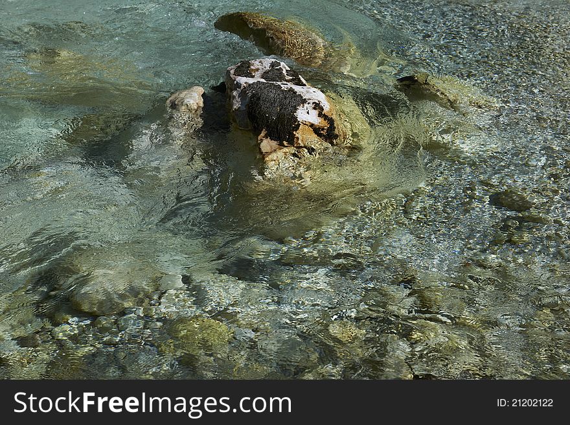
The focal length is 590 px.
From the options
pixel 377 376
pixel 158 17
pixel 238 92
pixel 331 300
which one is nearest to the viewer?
pixel 377 376

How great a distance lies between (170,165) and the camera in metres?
3.99

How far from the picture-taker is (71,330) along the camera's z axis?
8.87 feet

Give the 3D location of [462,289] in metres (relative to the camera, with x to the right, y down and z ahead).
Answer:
(0.90, 0.39, 2.96)

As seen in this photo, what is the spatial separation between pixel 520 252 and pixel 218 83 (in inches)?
115

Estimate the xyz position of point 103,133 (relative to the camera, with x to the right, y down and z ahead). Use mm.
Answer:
(-1364, -591, 4406)

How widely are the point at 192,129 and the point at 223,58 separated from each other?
4.48 ft

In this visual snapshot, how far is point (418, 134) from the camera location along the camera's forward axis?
4387 millimetres

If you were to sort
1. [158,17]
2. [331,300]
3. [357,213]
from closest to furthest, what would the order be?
[331,300], [357,213], [158,17]

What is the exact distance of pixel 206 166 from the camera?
13.1 feet

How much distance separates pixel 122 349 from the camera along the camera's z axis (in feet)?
8.49

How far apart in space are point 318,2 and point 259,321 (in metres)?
4.87

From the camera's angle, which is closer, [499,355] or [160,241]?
[499,355]

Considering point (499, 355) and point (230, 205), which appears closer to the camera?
point (499, 355)

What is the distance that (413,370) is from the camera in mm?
2457

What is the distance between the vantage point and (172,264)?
3.12 m

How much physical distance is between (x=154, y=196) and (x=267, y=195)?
0.71 metres

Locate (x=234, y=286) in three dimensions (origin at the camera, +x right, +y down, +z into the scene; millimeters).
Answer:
(-257, 374, 2963)

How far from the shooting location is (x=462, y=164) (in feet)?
13.3

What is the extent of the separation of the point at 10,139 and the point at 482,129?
3.49 meters

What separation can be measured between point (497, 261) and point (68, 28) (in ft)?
15.8

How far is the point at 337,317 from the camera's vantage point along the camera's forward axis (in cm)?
276
